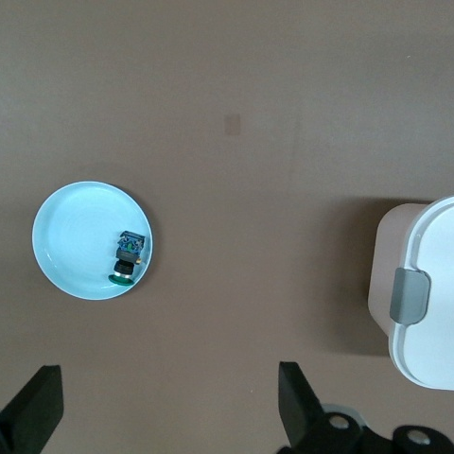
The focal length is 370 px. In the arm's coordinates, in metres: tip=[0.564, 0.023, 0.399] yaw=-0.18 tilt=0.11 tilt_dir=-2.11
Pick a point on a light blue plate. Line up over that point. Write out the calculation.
Light blue plate: pixel (80, 222)
Going straight down, the gripper lands at: (199, 221)
Error right in the picture ≈ -0.184 m
Error up in the picture ≈ 0.000 m
Picture right, in the arm's axes = (cos(yaw), sin(yaw)) = (cos(-0.18), sin(-0.18)) = (0.984, -0.179)
Picture up, in the arm's axes = (-sin(yaw), cos(yaw)) = (0.179, 0.984)
Move = error right × picture right + error up × picture up = -0.184 × (0.984, -0.179) + 0.000 × (0.179, 0.984) = (-0.181, 0.033) m
Goal = tip + move = (0.564, 0.023) + (-0.181, 0.033) = (0.383, 0.056) m
Length of the move = √((-0.181)² + 0.033²) = 0.184 m
Lined up before the move (within 0.02 m)? 0.184 ≥ 0.02, so no
